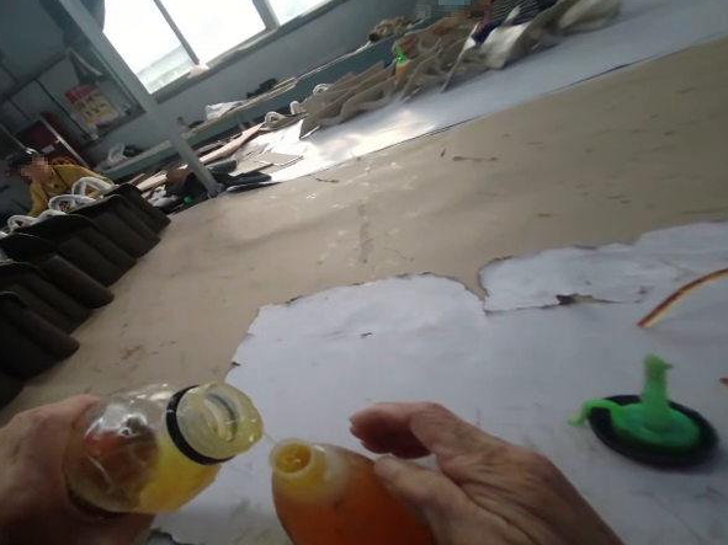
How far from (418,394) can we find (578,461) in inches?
3.33

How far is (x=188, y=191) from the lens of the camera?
1.003 metres

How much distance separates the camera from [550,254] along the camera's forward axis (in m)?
0.406

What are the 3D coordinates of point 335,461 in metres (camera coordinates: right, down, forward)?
(-0.013, 0.114, 0.185)

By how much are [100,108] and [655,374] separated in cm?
635.9

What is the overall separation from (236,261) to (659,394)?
1.660 ft

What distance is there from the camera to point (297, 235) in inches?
24.46

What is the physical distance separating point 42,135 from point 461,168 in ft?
22.409

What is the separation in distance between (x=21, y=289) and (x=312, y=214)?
1.660 feet

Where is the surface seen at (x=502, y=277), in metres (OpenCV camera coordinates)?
(0.105, 0.006, 0.394)

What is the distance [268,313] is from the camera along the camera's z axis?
441 millimetres

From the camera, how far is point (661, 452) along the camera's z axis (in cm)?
23.2

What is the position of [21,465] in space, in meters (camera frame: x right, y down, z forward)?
(-0.140, 0.111, 0.128)

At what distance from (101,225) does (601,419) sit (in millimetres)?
781

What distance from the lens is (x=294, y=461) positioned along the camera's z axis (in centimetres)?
17.1

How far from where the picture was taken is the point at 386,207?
23.94 inches

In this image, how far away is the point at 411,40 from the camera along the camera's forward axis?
171.0cm

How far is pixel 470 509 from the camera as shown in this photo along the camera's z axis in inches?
6.12
